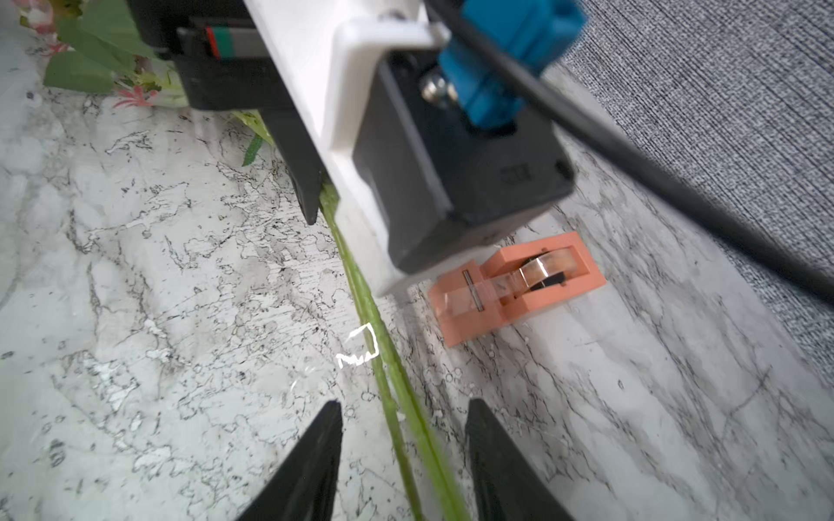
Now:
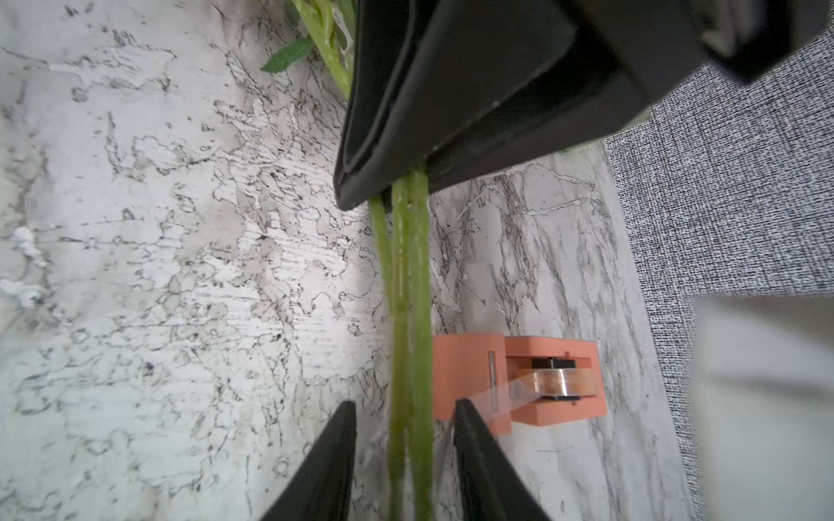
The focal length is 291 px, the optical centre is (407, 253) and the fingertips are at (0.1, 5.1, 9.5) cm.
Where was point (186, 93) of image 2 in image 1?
[202, 202]
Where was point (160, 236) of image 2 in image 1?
[220, 295]
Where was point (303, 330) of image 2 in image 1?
[332, 318]
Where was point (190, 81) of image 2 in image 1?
[201, 194]
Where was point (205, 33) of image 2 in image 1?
[199, 159]
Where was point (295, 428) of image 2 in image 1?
[350, 384]
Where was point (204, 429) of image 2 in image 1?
[289, 401]
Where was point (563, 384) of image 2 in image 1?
[543, 270]
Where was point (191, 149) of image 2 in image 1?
[218, 234]
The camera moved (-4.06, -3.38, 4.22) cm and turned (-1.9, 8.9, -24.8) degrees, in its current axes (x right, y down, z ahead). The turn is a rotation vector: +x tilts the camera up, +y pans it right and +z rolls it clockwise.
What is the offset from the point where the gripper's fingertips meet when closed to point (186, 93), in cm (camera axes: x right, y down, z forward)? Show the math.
In image 1: (202, 202)
Lens distortion: small, but non-square pixels can throw off triangulation
Depth ≈ 15.0 cm
Right of the camera ≈ -11.4 cm
Down from the camera ≈ -7.7 cm
Offset = (right, down, depth) - fingertips = (-11.4, -7.7, 15.0) - (0.1, 5.1, 9.5) = (-11.5, -12.8, 5.5) cm
Between the fingers? no
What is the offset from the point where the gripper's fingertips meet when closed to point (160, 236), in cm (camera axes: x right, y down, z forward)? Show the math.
In image 1: (220, 295)
Lens distortion: small, but non-square pixels can throw off triangulation
Depth ≈ 12.9 cm
Right of the camera = (x - centre x) * depth / focal length = (160 - 407) * 12.9 / 291 = -10.9 cm
Down from the camera = (y - centre y) * depth / focal length = (236 - 253) * 12.9 / 291 = -0.8 cm
Offset = (right, down, depth) - fingertips = (-10.9, -0.8, 12.9) - (0.1, 5.1, 9.5) = (-11.0, -5.9, 3.4) cm
Between the fingers? no
